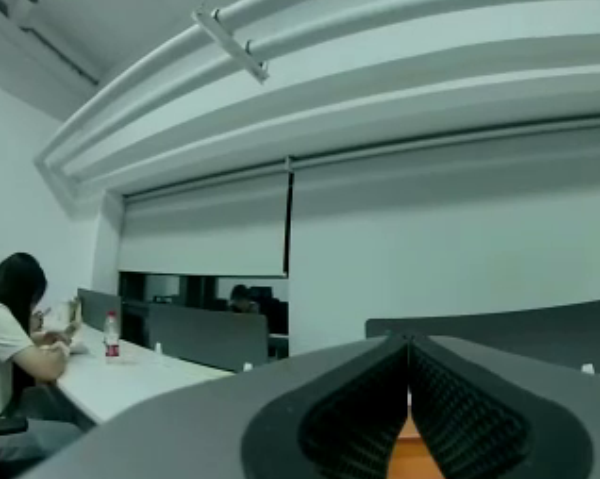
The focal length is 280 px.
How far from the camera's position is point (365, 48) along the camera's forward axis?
1.100 metres

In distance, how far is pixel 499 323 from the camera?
0.733 metres

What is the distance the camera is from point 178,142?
1916mm

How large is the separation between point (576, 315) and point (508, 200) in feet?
1.826

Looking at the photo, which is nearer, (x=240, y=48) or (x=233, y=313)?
(x=240, y=48)

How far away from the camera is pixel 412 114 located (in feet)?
3.437

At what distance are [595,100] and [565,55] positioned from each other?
0.244 m

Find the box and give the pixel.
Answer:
(416, 461)

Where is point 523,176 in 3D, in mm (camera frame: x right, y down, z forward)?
(922, -250, 927)

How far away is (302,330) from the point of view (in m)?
1.433

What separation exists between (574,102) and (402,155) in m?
0.829

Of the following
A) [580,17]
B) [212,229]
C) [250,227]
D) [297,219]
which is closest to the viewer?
[580,17]

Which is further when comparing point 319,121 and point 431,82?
point 319,121

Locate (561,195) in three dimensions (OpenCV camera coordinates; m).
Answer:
(1.045, -0.153, 0.829)

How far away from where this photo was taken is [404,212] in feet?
3.981

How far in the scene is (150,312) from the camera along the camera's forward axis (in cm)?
163.7

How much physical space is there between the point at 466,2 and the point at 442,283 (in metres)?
1.102

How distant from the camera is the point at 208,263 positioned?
1.861 metres
